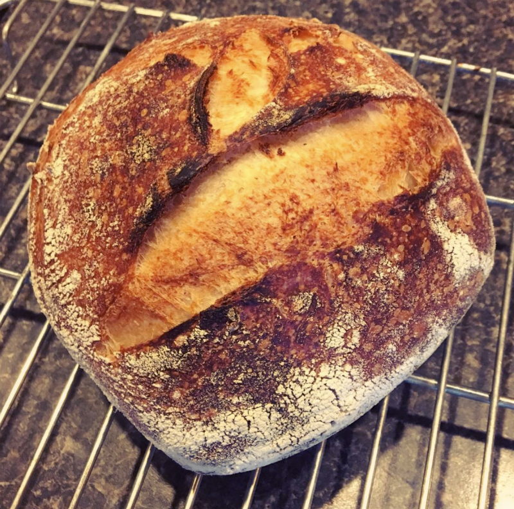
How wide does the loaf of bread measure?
Around 8.3 inches.

